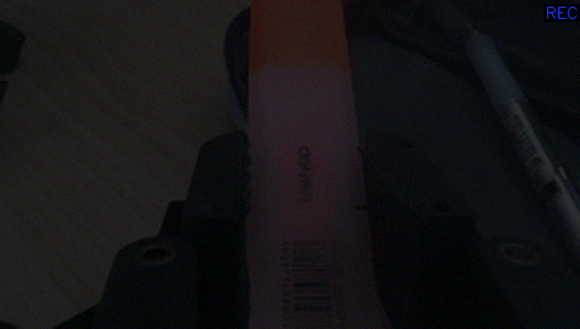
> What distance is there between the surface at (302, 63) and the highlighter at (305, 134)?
2.0 centimetres
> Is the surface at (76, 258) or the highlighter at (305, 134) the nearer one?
the highlighter at (305, 134)
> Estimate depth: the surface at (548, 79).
21.6 centimetres
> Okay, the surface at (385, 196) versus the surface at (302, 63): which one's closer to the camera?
the surface at (385, 196)
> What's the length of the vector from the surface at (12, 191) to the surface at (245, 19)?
12.1 centimetres
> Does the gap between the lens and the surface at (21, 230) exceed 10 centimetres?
yes
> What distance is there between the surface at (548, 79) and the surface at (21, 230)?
22.5 centimetres
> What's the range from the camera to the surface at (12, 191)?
20.5 centimetres
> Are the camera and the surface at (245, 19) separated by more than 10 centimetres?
yes
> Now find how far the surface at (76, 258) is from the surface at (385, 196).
14.2 centimetres
